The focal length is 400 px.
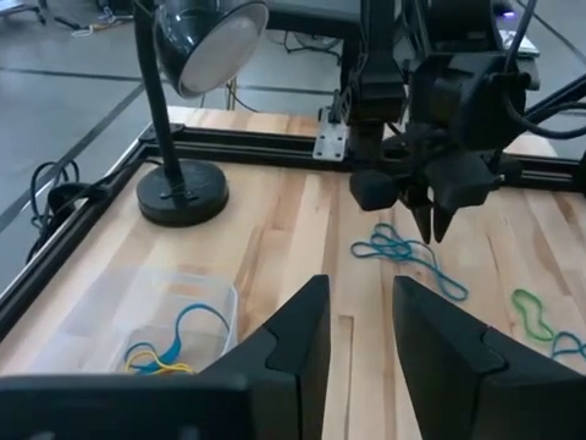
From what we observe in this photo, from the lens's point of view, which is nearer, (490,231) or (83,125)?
(490,231)

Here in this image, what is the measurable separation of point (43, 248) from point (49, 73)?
3.175 metres

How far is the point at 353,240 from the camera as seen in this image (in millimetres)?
527

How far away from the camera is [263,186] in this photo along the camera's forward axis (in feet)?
2.033

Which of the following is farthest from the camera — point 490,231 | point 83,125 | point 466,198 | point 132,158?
point 83,125

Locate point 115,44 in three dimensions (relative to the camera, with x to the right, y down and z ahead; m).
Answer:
(-1.516, -1.506, 3.530)

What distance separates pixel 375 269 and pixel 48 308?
1.232 ft

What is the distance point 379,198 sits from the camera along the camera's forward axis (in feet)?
1.352

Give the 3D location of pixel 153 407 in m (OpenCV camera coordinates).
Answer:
(-0.013, 0.017, 0.037)

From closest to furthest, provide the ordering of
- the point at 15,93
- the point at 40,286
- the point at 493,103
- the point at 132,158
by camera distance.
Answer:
the point at 493,103
the point at 40,286
the point at 132,158
the point at 15,93

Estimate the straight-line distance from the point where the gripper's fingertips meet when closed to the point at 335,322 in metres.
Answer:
0.338

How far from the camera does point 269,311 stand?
0.447 metres

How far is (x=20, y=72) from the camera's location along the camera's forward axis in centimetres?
309.2

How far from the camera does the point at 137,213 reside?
0.576 m

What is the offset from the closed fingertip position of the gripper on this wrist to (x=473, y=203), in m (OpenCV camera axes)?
(0.154, -0.036, 0.259)

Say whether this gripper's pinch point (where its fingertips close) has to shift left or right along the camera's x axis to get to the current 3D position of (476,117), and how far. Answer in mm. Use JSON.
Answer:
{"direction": "right", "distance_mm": 131}

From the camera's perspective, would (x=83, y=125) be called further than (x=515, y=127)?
Yes

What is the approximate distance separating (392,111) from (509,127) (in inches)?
10.44

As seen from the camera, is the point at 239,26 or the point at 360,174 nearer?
the point at 239,26

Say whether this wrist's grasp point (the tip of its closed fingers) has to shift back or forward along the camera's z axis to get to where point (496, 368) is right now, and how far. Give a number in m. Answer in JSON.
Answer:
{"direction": "back", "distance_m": 0.051}

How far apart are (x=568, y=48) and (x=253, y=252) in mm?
3821

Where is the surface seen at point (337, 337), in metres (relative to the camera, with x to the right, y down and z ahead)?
(0.048, 0.126, 0.418)

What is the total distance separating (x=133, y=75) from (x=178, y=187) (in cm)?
286.5

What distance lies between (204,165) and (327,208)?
0.661 feet

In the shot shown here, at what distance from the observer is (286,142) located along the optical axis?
0.689 m

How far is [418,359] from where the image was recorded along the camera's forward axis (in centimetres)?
8.3

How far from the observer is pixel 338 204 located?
583 mm
